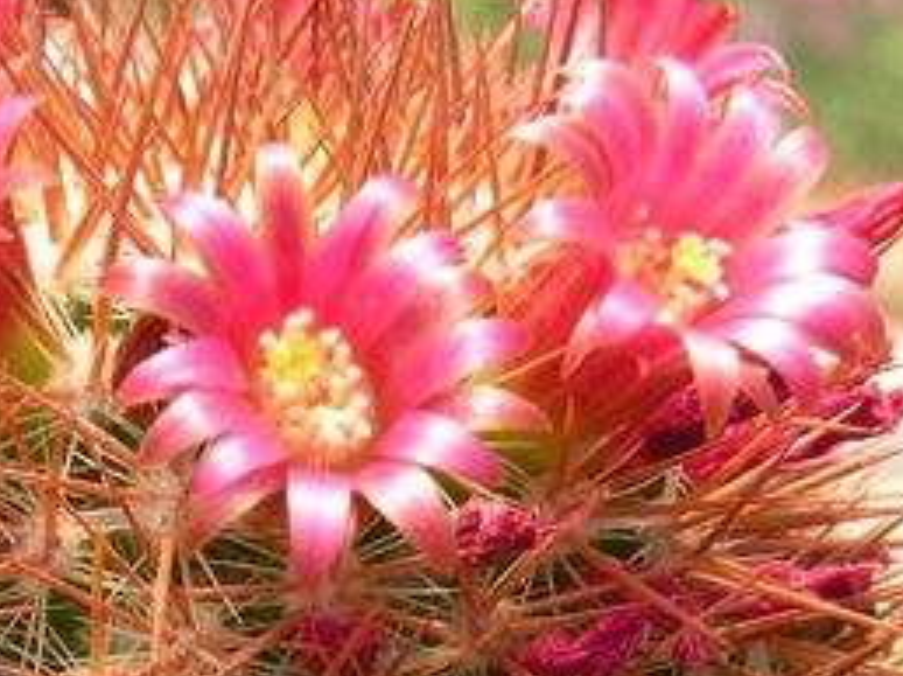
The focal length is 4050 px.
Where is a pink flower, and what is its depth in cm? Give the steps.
Position in the image: (320, 366)
Edges: (169, 211), (453, 537)
Size in the image = √((453 − 169)² + (537 − 211)²) = 432 px
Real size ≈ 1.8 cm
Distance from the camera = focal length × real size ÷ size in the image = 4050 × 1.8 ÷ 432 = 16.9 cm
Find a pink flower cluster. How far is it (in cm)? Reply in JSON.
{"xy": [313, 239], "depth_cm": 17.0}
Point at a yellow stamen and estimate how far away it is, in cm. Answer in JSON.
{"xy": [316, 394], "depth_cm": 16.6}
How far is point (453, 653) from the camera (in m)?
0.168
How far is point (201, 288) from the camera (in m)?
0.165
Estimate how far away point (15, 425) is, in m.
0.171
